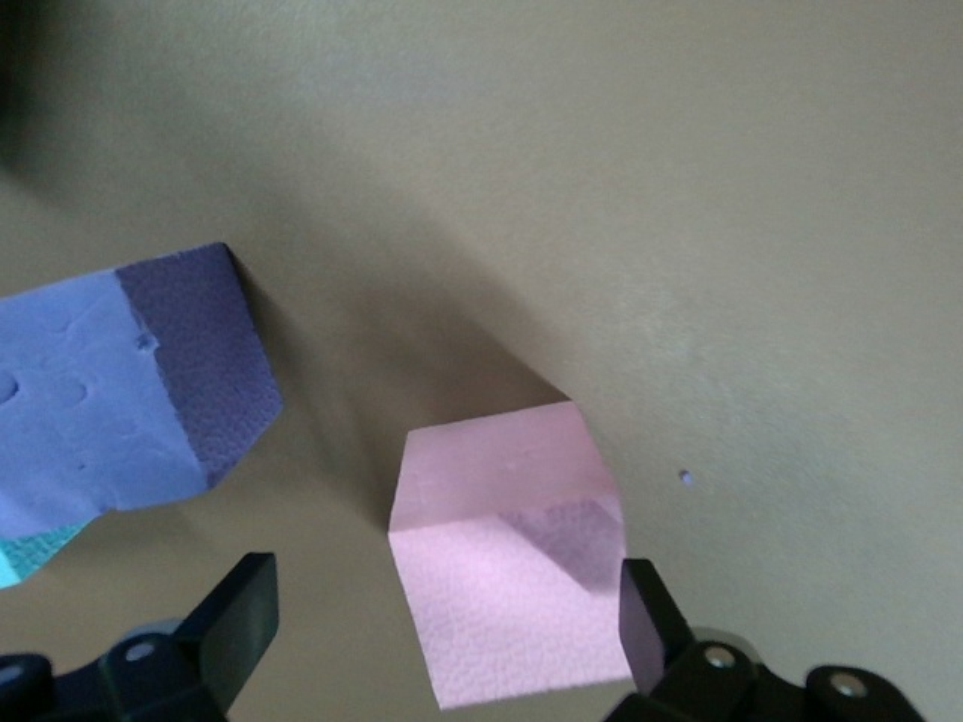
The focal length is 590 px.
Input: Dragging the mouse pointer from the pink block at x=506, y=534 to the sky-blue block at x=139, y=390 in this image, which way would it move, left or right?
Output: Left
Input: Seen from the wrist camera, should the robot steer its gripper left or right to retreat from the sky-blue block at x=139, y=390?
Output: Right
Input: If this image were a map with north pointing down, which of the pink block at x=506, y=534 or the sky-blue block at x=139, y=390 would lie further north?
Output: The pink block
